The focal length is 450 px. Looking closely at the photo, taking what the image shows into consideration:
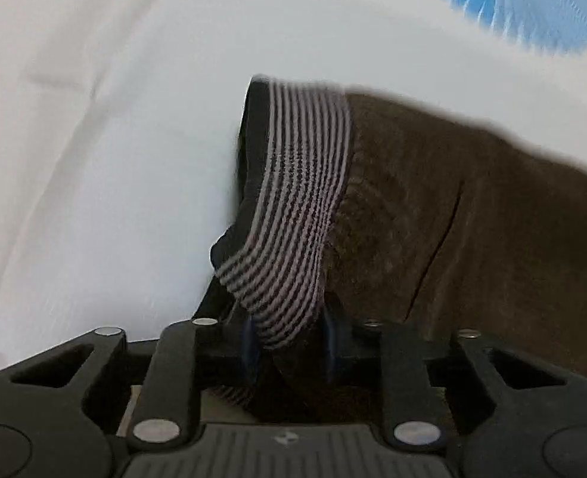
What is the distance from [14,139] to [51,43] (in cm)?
7.4

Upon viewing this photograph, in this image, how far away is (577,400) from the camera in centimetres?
6.1

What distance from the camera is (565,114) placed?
1.013 feet

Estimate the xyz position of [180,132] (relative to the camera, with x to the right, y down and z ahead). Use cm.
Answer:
(-6.8, -6.3, 25.3)

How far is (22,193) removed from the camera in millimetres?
231

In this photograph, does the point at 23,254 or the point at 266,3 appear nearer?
the point at 23,254

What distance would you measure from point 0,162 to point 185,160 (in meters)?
0.123

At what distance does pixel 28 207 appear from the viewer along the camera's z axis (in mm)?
231

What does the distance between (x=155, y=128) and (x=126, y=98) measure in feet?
0.095

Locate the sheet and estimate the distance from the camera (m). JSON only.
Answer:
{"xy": [5, 82], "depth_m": 0.240}

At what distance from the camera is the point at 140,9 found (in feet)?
0.867

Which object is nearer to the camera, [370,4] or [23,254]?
[23,254]

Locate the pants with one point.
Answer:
[540,249]

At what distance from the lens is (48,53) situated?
0.815 feet

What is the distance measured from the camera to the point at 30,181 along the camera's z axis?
233 millimetres

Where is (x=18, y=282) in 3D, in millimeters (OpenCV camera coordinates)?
(-160, 29, 223)

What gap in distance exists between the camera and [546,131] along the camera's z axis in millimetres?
301

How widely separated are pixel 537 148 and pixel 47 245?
0.342m

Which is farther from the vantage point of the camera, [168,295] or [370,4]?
[370,4]
